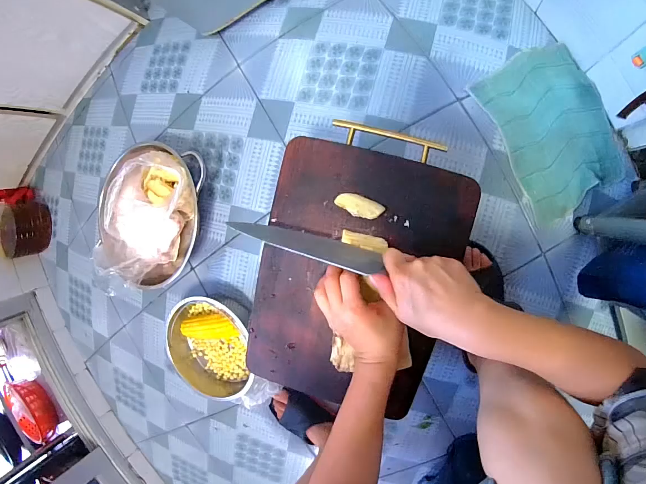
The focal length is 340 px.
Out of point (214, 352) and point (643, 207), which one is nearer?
point (643, 207)

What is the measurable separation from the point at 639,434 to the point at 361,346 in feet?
1.04

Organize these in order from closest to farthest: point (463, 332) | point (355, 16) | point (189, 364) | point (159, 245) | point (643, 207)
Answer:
point (463, 332), point (643, 207), point (355, 16), point (159, 245), point (189, 364)

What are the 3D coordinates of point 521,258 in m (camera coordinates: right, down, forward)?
(0.340, 0.022, 0.523)

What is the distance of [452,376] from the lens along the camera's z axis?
0.58 m

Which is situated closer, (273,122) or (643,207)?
(643,207)

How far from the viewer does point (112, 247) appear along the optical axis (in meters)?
0.65

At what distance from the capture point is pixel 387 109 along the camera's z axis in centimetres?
56.4

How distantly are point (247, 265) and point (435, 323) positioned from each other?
43.0 cm

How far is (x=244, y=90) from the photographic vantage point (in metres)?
0.63

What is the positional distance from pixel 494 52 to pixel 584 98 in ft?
0.63

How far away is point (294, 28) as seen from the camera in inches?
23.35

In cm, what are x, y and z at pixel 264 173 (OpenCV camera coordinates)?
(-11.1, -13.1, 63.7)

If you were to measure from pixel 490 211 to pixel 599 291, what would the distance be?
0.758 feet

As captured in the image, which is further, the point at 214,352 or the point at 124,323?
the point at 124,323

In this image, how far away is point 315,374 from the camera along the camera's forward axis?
18.46 inches

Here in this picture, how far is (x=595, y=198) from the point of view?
47.5 centimetres

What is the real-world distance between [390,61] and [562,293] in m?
0.52

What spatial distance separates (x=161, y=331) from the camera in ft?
2.45

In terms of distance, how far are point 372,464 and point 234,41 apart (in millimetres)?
784

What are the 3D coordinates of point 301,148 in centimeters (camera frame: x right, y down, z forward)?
(-2.9, -12.3, 43.8)

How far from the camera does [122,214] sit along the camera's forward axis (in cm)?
62.3

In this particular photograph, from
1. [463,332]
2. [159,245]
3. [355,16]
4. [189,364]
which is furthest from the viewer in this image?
[189,364]
